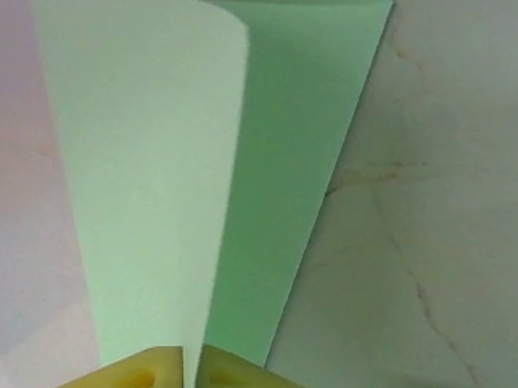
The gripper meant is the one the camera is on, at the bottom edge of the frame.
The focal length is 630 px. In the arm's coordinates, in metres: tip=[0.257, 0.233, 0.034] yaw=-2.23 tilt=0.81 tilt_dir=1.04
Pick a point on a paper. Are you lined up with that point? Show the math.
Paper: pixel (195, 237)
Spot straight below the gripper: (275, 307)
Offset right in the image ~ -0.019 m
Offset up in the image ~ 0.004 m
Image right, in the arm's axes = (cos(yaw), sin(yaw)) = (cos(-2.23), sin(-2.23)) = (-0.612, -0.790)
Image up, in the arm's axes = (-sin(yaw), cos(yaw)) = (0.790, -0.612)
Move = offset right * image right + offset up * image up = -0.019 * (-0.612, -0.790) + 0.004 * (0.790, -0.612) = (0.015, 0.013) m
Target = tip + move = (0.257, 0.233) + (0.015, 0.013) = (0.272, 0.246) m
Distance to move = sqrt(0.015**2 + 0.013**2) = 0.01985 m
Lined up (within 0.02 m)? 0.01985 < 0.02, so yes
